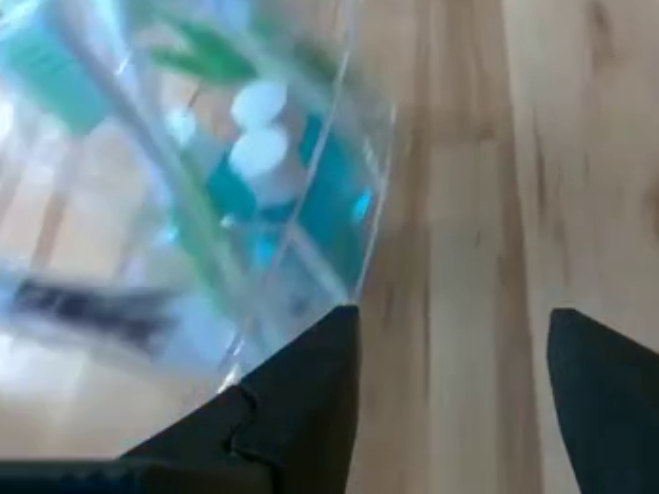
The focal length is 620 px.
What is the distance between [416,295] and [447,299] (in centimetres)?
1.5

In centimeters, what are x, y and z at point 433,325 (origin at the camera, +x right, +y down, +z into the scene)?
(4.9, 3.6, 28.1)

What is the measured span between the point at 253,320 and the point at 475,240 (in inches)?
4.73

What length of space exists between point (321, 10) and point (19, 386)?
29.0 centimetres

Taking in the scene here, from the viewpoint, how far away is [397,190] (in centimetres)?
32.3

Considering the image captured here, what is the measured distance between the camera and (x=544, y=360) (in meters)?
0.26

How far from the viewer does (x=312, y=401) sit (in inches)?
2.87

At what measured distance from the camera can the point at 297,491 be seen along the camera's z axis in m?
0.07

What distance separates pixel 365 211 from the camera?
30.8 cm

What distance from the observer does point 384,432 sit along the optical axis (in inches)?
10.41

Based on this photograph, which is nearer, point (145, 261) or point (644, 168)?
point (644, 168)

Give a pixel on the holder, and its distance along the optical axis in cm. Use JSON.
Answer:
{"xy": [261, 177], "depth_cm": 22.9}

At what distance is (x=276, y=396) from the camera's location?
7.5 centimetres

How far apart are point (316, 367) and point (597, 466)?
4.2 centimetres

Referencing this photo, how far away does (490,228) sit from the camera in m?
0.29

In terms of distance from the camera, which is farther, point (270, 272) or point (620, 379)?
point (270, 272)

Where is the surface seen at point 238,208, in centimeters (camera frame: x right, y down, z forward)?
(-3.3, -1.4, 23.0)

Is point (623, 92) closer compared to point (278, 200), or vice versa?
point (278, 200)
